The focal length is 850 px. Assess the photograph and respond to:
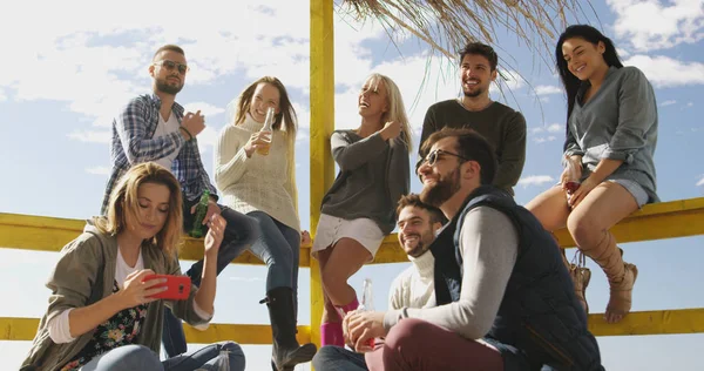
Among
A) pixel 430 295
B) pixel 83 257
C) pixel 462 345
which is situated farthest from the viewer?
pixel 430 295

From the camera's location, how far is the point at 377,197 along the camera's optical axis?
14.1ft

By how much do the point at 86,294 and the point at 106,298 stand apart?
130 millimetres

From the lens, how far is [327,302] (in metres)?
4.32

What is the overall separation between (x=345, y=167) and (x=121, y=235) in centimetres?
156

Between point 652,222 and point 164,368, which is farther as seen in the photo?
point 652,222

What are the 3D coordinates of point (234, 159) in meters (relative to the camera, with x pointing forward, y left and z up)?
(4.25, 0.59, 0.13)

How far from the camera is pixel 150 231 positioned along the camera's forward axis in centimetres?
301

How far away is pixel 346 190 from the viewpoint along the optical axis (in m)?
4.37

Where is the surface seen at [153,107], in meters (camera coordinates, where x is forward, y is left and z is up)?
(4.07, 0.95, 0.37)

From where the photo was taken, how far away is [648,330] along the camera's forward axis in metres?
3.93

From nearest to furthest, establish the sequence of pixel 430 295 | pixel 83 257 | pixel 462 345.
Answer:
1. pixel 462 345
2. pixel 83 257
3. pixel 430 295

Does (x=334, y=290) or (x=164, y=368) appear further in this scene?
(x=334, y=290)

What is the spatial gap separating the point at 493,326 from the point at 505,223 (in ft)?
1.07

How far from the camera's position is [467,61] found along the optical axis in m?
4.35

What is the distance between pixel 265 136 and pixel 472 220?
193cm

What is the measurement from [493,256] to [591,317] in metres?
1.90

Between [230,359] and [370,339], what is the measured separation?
69cm

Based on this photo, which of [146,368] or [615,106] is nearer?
[146,368]

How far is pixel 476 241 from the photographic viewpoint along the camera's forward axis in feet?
7.64

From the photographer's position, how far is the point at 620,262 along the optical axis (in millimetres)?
3789

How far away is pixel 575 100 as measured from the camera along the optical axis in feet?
13.5

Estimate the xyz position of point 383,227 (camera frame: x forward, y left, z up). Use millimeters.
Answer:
(4266, -156, -209)
